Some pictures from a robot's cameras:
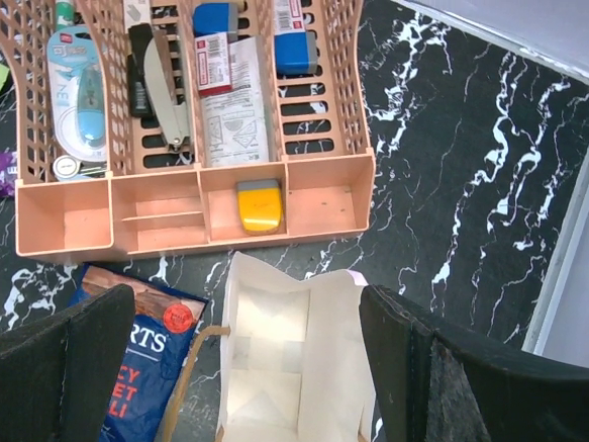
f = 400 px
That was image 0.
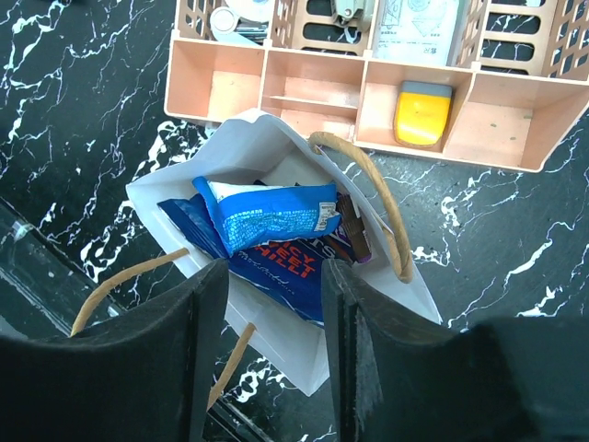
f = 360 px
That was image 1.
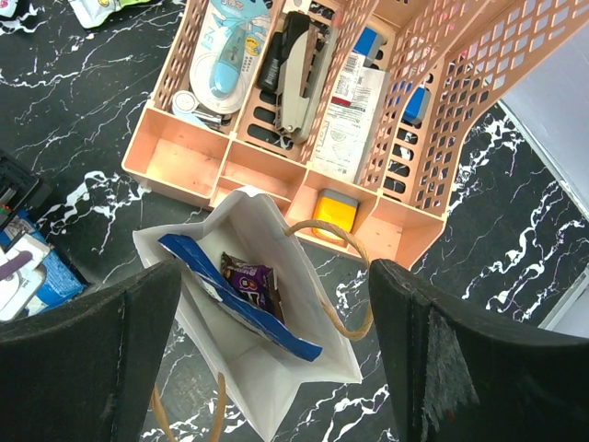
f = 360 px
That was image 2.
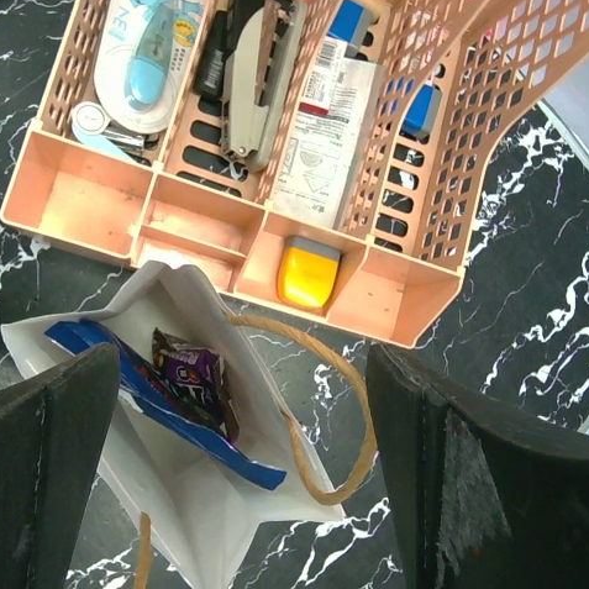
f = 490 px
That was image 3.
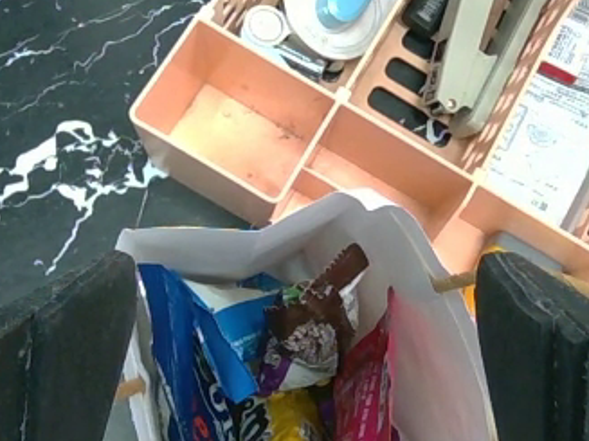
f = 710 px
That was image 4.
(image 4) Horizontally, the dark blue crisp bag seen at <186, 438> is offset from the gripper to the left.
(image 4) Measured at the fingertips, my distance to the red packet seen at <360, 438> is 15 cm.
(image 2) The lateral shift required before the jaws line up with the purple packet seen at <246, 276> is 4 cm left.
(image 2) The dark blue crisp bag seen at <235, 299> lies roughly 11 cm from the fingertips.
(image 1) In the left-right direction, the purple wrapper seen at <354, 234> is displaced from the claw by 6 cm right.
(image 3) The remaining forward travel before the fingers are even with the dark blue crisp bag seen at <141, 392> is 3 cm.
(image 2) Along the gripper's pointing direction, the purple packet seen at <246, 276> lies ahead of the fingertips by 10 cm.
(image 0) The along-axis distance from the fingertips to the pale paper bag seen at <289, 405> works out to 5 cm.
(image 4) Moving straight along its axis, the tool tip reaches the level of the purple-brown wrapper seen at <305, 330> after 5 cm.
